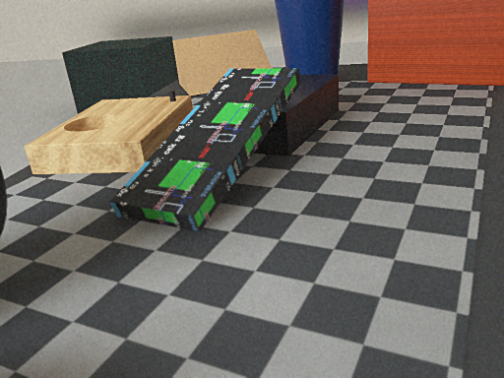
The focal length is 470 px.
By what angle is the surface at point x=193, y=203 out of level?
16 deg
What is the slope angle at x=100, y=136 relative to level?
0 deg
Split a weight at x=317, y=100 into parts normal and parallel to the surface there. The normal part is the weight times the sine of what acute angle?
0 deg
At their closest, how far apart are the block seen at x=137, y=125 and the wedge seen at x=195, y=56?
0.08 m
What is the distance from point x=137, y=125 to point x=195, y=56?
0.21 m
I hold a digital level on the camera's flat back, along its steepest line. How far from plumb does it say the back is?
25 deg
